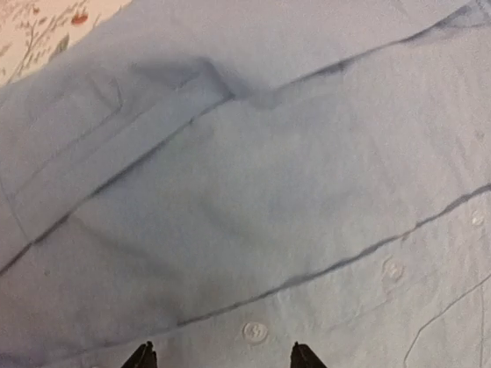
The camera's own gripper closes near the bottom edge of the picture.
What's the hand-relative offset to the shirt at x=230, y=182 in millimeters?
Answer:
right: 3, up: 30 and forward: 88
